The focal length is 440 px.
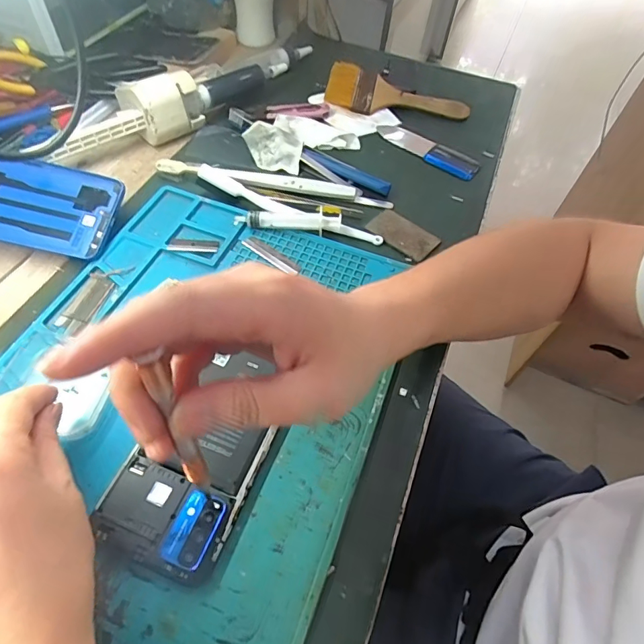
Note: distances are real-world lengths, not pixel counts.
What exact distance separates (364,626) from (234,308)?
7.34 inches

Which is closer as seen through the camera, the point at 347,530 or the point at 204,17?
the point at 347,530

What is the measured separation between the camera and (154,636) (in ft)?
0.724

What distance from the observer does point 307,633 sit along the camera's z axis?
0.224 meters

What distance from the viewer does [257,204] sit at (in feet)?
1.304

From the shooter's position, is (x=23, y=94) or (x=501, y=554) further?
(x=23, y=94)

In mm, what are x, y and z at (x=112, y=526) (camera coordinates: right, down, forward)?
(-113, 111, 240)

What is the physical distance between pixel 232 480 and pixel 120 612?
0.268 feet

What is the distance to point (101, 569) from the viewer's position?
235 millimetres

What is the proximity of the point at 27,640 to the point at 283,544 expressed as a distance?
12.4 centimetres

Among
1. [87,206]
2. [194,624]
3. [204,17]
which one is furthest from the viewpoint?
[204,17]

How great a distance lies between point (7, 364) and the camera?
29.3 cm

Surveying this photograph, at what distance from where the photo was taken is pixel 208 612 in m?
0.228

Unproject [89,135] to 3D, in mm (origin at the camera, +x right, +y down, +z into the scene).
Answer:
(-211, -169, 401)

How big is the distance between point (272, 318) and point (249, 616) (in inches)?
6.51

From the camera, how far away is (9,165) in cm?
36.7

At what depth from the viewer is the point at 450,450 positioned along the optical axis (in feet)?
1.674

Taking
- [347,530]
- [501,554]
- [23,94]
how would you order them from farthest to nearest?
[23,94]
[501,554]
[347,530]

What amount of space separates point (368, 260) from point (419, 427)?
5.78 inches

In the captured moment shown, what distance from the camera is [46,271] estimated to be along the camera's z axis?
0.349 meters

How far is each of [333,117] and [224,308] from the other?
1.304 feet

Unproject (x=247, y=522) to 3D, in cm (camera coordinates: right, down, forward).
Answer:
(-4.2, 11.4, 25.3)

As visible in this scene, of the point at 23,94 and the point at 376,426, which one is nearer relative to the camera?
the point at 376,426
